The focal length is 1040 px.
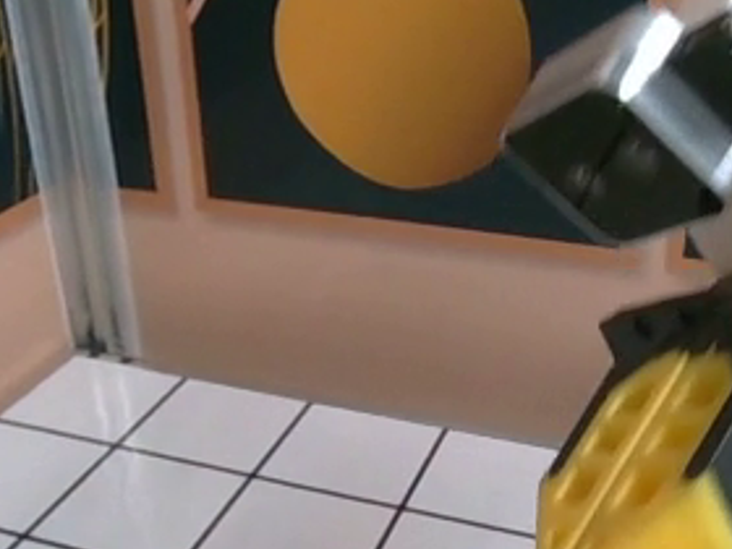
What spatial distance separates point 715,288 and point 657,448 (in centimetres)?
5.2

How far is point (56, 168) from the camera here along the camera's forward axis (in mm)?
799

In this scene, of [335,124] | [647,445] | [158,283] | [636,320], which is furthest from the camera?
[158,283]

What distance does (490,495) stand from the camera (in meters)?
0.629

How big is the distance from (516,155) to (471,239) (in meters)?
0.497

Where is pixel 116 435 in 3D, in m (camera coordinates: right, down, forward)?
(-0.168, 0.109, 0.697)

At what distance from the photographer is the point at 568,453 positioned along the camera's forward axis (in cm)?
22.3

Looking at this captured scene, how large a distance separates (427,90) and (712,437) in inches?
21.17

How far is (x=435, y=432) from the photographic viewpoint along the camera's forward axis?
69.5 centimetres

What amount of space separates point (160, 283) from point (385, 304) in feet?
0.628

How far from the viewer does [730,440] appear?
18.5 centimetres

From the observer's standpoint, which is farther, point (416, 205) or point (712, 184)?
point (416, 205)

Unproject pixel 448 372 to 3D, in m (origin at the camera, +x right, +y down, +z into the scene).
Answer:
(0.063, 0.075, 0.779)

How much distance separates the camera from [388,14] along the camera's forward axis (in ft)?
2.274

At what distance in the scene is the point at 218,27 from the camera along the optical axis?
0.739 metres

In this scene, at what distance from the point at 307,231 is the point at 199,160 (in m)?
0.095

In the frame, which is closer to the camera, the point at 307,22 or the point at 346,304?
the point at 307,22

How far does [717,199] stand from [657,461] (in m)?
0.058

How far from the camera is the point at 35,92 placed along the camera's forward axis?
774mm

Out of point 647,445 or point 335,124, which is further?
point 335,124

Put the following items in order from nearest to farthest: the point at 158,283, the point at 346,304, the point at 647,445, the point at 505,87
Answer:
the point at 647,445 → the point at 505,87 → the point at 346,304 → the point at 158,283

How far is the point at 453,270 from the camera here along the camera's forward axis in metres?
0.747

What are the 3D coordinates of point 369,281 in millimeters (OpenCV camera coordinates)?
(4, 6, 774)
